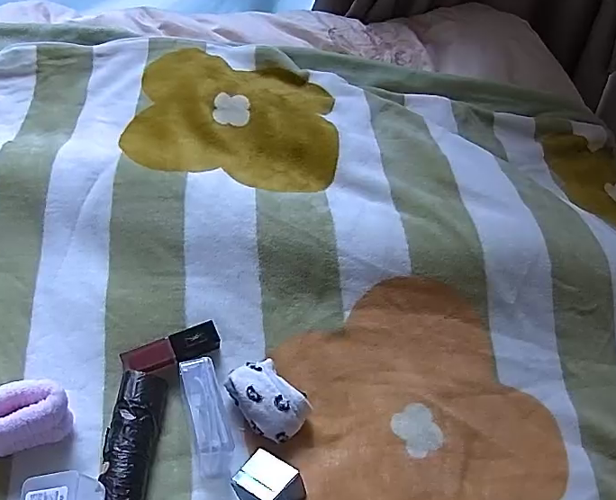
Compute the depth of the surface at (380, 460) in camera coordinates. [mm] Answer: 396 mm
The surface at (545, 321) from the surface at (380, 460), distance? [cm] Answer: 21.8 cm
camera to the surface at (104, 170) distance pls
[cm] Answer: 52.9 cm
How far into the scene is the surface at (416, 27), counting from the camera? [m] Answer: 0.873 m
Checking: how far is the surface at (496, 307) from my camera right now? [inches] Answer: 19.4 in
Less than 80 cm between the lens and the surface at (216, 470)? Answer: yes
